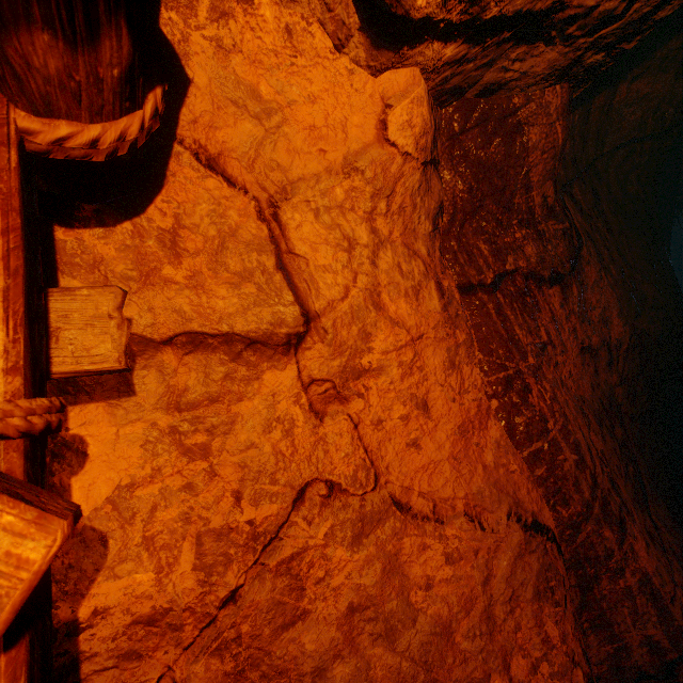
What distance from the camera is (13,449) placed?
64 centimetres

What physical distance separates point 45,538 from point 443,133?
2437 mm

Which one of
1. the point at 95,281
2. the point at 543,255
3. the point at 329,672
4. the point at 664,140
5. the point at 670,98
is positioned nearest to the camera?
the point at 95,281

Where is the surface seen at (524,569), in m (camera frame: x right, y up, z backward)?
(0.99, -1.24, -1.86)

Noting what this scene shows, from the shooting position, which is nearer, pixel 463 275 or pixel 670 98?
pixel 463 275

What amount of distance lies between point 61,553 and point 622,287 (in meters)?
4.17

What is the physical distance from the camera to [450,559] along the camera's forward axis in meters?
1.76

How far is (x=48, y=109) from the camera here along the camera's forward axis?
764mm

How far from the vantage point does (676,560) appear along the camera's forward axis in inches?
94.2

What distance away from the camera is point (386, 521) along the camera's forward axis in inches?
66.4

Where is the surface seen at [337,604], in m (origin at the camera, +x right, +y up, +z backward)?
(-0.02, -1.20, -1.55)

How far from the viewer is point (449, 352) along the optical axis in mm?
1970

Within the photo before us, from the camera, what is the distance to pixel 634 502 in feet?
8.13

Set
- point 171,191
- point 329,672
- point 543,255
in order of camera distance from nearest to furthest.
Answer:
point 171,191, point 329,672, point 543,255

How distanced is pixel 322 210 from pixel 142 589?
171 centimetres

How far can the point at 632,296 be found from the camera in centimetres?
316

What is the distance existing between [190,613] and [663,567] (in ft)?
9.46

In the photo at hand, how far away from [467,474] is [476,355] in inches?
27.2

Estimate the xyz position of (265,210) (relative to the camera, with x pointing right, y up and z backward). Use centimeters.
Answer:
(-35, 61, -159)

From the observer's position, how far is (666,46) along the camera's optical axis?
2.65 meters

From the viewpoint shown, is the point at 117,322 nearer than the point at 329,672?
Yes

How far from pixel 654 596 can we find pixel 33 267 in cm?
347

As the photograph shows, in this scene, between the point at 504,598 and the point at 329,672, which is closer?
the point at 329,672
